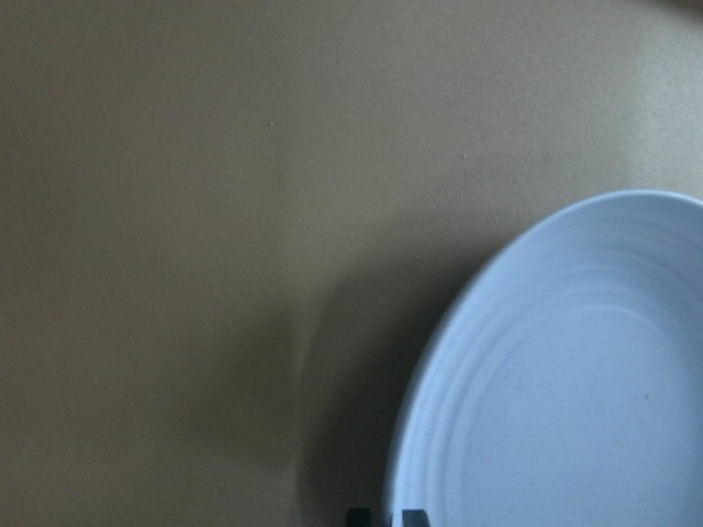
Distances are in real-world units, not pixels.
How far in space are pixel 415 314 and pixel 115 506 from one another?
0.119 m

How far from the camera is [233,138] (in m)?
0.171

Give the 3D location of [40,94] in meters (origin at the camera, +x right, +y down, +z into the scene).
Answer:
(-0.094, -0.052, 0.153)

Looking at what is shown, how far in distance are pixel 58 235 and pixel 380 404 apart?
0.121m

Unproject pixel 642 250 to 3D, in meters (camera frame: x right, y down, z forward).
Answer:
(0.122, -0.007, 0.214)

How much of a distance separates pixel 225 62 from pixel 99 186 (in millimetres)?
58

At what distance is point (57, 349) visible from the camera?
0.510 ft

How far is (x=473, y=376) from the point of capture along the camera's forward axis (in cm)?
19.6

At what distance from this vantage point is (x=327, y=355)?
18.2 centimetres

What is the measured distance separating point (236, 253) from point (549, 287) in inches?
4.86

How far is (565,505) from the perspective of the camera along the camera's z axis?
0.695 feet

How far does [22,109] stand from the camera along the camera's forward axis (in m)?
0.152

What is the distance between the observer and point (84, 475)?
15.8 cm

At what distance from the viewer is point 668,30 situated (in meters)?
0.233

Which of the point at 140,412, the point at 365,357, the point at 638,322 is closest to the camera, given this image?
the point at 140,412

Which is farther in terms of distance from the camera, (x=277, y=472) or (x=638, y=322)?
(x=638, y=322)

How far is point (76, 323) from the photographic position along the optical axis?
15.7 centimetres

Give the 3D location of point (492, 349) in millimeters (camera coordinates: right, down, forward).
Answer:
(55, 32, 198)

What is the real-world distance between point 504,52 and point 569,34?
3.4cm

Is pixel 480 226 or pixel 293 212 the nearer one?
pixel 293 212

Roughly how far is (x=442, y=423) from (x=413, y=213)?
0.260 feet

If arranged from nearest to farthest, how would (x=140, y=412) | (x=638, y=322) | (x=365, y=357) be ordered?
(x=140, y=412) → (x=365, y=357) → (x=638, y=322)
